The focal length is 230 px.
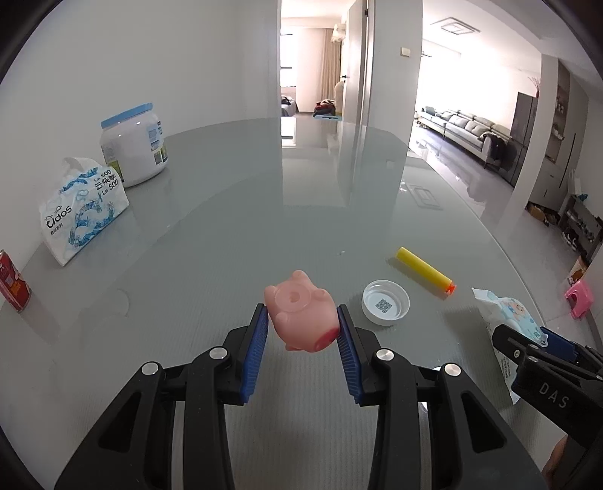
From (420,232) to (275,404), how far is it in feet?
0.817

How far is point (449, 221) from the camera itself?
0.953ft

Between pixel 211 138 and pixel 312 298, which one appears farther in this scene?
pixel 211 138

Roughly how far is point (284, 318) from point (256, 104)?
2042 mm

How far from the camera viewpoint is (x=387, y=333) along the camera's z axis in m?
0.166

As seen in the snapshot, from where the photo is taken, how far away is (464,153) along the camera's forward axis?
357.8 centimetres

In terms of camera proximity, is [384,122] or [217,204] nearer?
[217,204]

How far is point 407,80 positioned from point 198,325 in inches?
86.86

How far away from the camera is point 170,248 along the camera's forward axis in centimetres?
23.6

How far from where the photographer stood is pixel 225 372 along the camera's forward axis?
0.227 feet

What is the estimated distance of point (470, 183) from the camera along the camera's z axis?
2355 mm

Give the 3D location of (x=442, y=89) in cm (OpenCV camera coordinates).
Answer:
(367.5, -426.8, 407.0)

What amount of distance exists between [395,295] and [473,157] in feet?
16.542

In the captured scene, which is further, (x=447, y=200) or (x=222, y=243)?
(x=447, y=200)

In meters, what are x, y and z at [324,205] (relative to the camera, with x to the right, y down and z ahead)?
(0.030, -0.061, 0.301)

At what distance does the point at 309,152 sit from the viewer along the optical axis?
466 mm

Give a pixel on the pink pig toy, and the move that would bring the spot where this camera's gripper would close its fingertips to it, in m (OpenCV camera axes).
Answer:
(299,320), offset (-0.001, -0.004, -0.029)

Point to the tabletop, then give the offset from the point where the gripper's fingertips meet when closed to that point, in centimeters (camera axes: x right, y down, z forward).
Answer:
(226, 226), offset (-9.1, -6.5, 13.5)

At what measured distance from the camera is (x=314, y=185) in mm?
346
